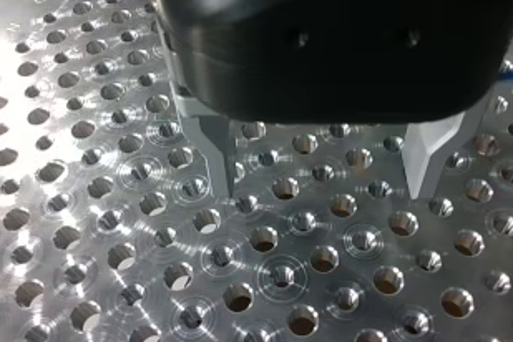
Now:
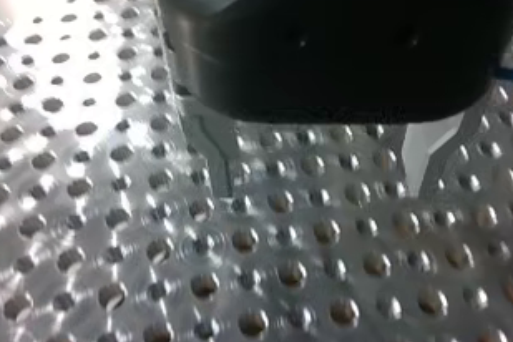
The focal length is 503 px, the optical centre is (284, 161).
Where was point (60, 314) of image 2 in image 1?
out of view
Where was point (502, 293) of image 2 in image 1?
out of view
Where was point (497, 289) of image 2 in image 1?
out of view
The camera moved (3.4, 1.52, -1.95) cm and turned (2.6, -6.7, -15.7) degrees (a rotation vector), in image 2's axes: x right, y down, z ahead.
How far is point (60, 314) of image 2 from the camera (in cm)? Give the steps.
Same point in image 1: out of view, so can't triangulate
Depth ≈ 15.5 cm
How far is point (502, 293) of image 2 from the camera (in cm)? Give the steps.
Same point in image 1: out of view, so can't triangulate
Depth ≈ 16.3 cm
